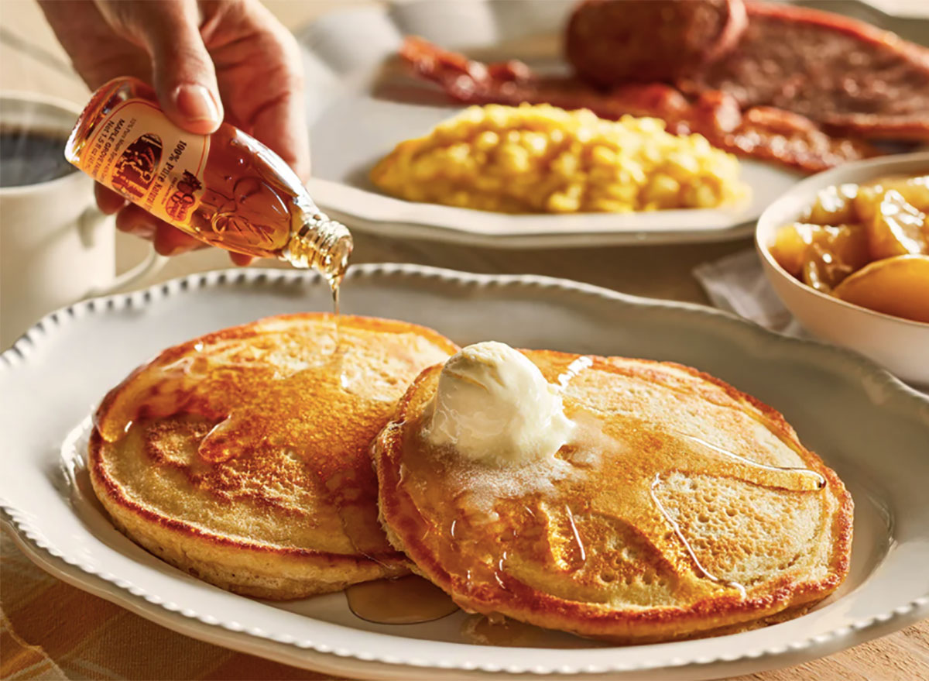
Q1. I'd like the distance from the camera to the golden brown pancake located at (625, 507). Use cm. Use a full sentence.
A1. Measured from the camera, the golden brown pancake located at (625, 507) is 41.9 centimeters away.

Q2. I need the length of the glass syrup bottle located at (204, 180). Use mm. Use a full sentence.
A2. Based on the photo, the length of the glass syrup bottle located at (204, 180) is estimated at 95 millimeters.

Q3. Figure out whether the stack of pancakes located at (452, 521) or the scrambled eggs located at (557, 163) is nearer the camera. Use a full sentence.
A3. For the scrambled eggs located at (557, 163) versus the stack of pancakes located at (452, 521), closer to the camera is the stack of pancakes.

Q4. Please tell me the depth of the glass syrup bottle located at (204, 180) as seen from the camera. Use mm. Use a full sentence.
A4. The distance from the camera to the glass syrup bottle located at (204, 180) is 457 millimeters.

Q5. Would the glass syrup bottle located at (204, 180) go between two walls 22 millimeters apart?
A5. No.

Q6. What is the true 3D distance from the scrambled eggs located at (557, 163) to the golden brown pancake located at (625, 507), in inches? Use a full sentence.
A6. The distance of the scrambled eggs located at (557, 163) from the golden brown pancake located at (625, 507) is about 9.4 inches.

